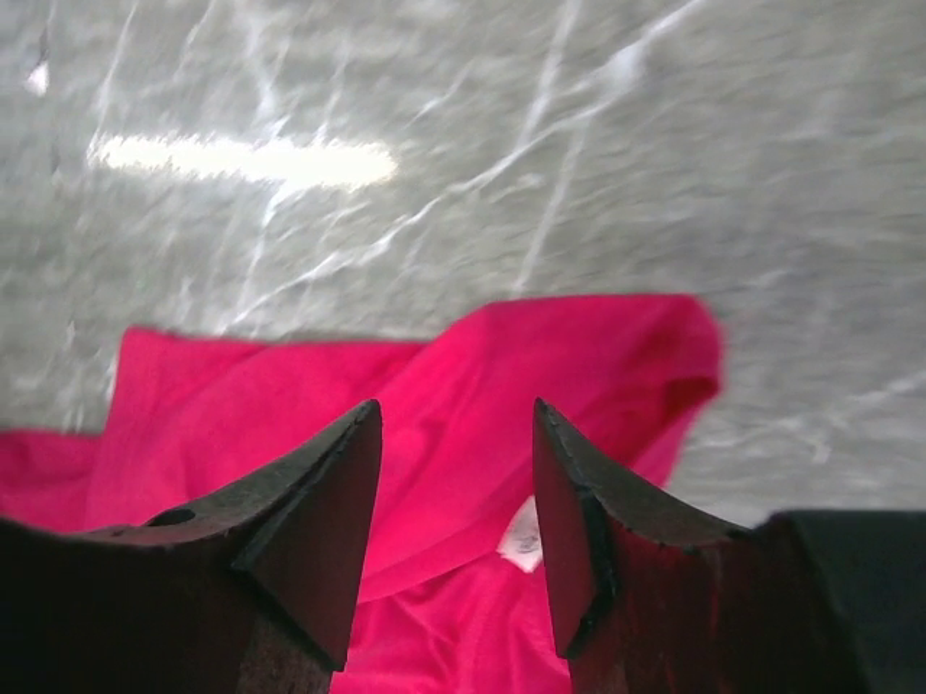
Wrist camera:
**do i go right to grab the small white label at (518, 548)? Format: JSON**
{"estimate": true}

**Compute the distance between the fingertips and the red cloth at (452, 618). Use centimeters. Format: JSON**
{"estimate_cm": 14.3}

